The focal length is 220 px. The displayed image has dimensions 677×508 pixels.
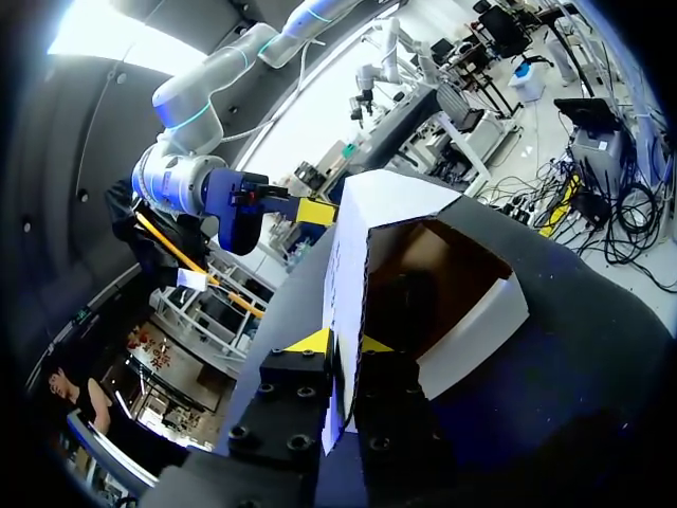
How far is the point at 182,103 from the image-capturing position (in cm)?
24.1

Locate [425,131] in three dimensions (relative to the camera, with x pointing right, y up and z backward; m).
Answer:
(1.426, 1.954, -3.176)

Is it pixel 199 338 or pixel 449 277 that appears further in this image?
pixel 199 338

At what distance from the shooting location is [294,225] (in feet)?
15.255

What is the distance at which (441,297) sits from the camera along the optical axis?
0.153m

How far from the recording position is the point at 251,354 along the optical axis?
0.575 m

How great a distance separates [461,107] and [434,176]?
717 millimetres

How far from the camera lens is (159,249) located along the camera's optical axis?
2.888ft

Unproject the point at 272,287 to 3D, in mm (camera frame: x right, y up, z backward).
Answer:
(-1287, -731, -4063)

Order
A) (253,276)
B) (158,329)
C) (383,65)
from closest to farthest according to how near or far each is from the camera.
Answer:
(383,65) → (158,329) → (253,276)

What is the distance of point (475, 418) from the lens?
0.074m

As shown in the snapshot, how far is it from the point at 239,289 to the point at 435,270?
12.842 feet

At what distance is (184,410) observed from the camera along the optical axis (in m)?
2.736

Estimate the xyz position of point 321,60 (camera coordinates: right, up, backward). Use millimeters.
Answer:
(-408, 3974, -3479)

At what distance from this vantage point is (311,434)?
4.7cm

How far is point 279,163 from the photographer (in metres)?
4.620

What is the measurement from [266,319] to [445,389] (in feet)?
2.288

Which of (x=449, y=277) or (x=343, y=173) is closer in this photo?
(x=449, y=277)

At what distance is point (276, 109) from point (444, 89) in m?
3.706

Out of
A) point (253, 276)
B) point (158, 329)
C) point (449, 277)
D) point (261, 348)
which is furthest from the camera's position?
point (253, 276)

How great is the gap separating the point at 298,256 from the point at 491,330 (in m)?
3.928

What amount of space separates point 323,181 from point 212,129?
13.755 ft
